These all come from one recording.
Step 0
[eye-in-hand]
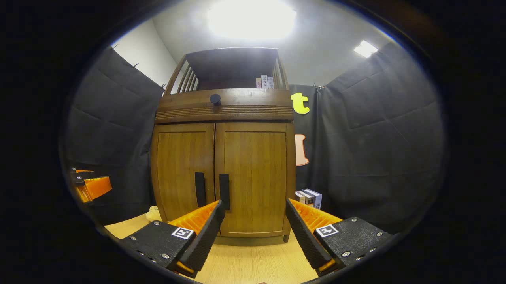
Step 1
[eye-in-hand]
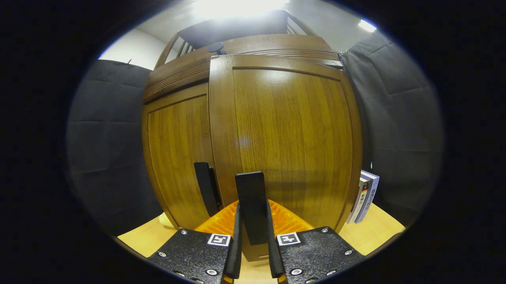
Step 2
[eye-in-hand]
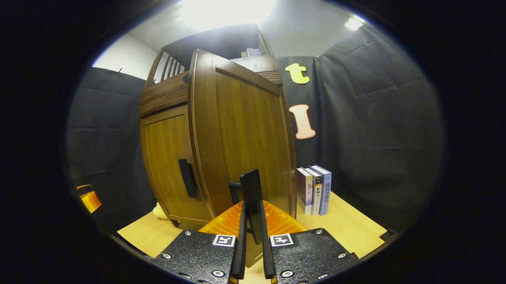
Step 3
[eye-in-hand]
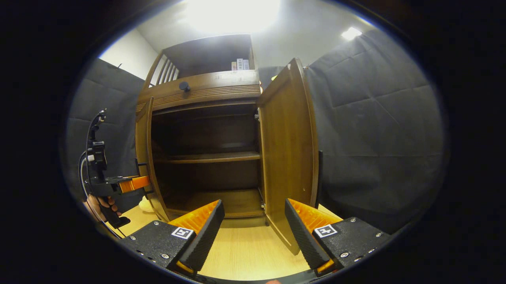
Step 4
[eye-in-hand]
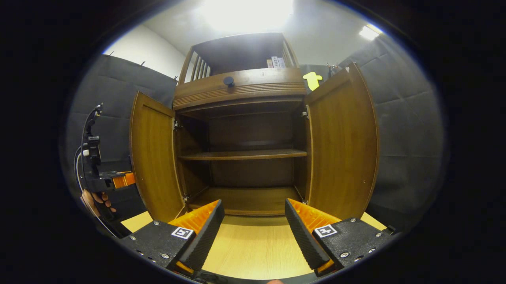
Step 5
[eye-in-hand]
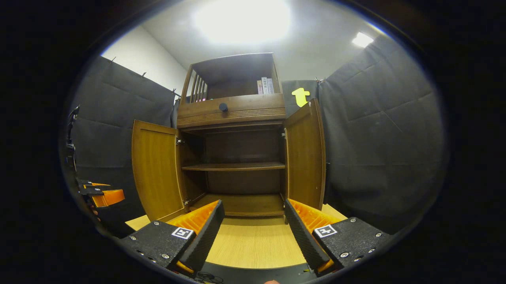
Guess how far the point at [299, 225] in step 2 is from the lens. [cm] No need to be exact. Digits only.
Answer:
8
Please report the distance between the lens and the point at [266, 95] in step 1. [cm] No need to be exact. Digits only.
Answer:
15
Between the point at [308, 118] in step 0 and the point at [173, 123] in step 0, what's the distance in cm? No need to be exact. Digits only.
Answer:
120
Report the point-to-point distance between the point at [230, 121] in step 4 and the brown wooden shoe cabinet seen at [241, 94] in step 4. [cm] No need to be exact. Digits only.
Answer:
38
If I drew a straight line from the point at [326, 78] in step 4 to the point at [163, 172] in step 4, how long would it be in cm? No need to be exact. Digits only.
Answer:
160
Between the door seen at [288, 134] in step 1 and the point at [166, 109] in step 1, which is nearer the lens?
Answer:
door seen at [288, 134] in step 1
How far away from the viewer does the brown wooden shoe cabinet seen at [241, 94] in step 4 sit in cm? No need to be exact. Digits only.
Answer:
42
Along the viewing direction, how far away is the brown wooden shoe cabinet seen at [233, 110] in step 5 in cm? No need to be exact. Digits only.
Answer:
56
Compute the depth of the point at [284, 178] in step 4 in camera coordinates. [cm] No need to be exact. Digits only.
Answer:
79
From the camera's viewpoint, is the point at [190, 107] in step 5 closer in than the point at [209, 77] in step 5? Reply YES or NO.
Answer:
YES.
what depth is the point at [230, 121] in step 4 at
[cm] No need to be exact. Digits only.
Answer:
79
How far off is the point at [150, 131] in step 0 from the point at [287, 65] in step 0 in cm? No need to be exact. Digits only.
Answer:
182
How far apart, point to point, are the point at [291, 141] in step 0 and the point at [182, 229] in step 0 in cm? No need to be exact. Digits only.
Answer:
41
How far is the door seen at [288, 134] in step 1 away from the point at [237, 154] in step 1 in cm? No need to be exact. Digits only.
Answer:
7
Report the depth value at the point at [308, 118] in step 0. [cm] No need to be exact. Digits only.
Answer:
120
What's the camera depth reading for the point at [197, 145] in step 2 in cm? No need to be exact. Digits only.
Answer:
14
